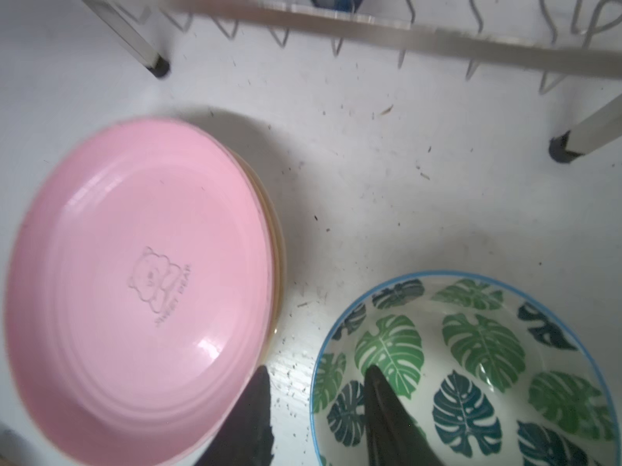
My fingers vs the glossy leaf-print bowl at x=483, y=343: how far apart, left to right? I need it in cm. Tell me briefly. Maybe 9.3 centimeters right.
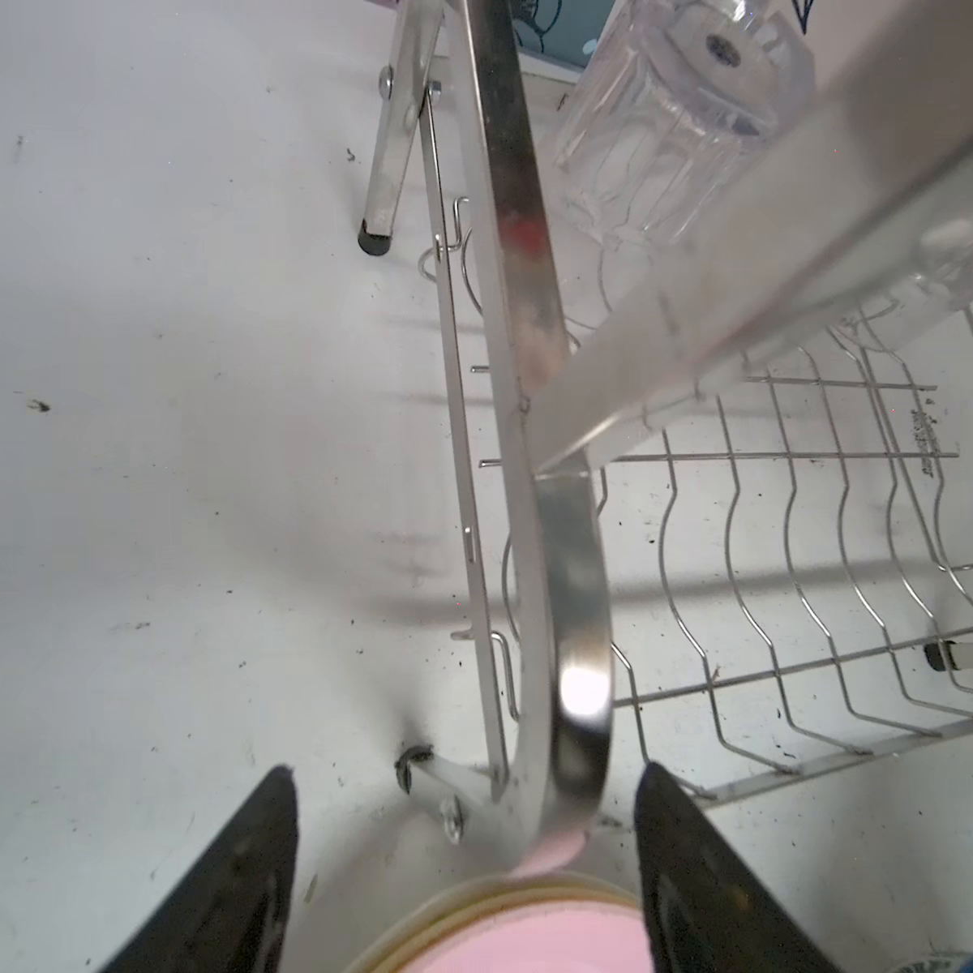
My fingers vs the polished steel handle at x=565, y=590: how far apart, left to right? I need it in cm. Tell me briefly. Maybe 1.8 centimeters right.
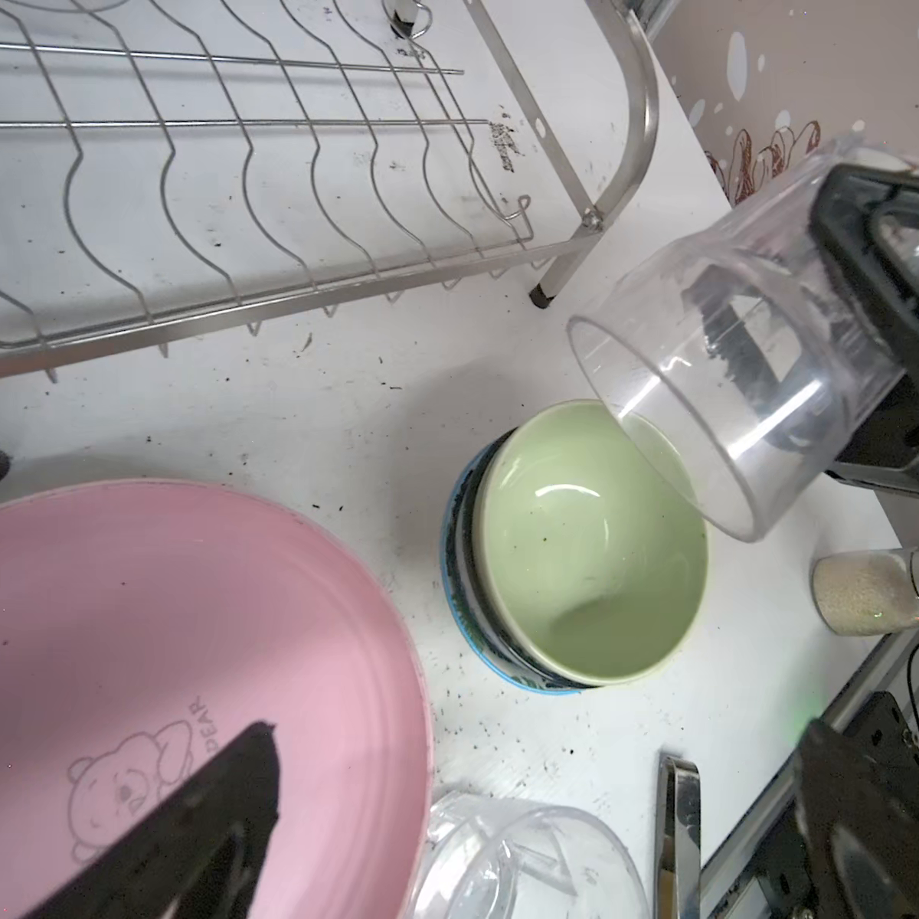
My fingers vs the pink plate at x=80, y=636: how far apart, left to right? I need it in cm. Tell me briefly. Maybe 16.2 centimeters left.
